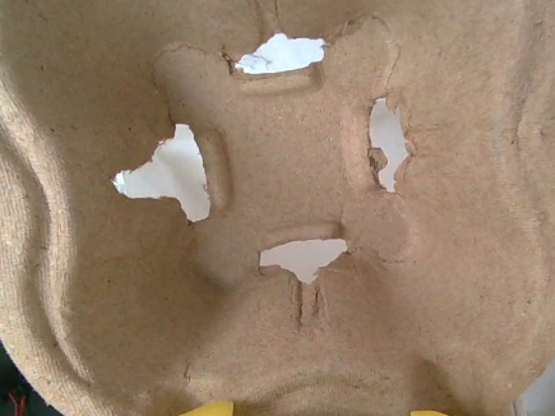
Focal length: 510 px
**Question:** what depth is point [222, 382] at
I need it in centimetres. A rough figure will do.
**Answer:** Around 9 centimetres.

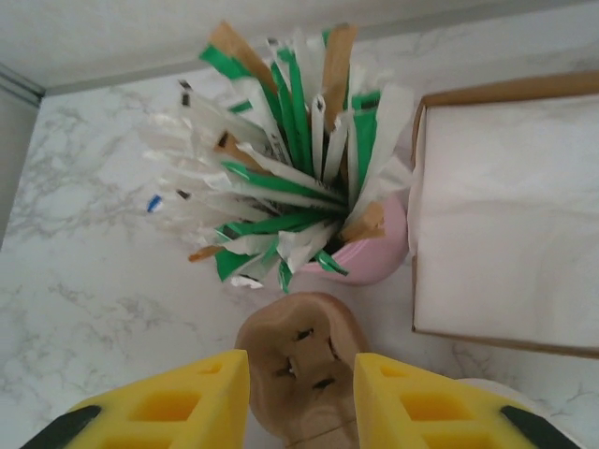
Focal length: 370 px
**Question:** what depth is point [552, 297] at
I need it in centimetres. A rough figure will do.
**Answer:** Around 26 centimetres.

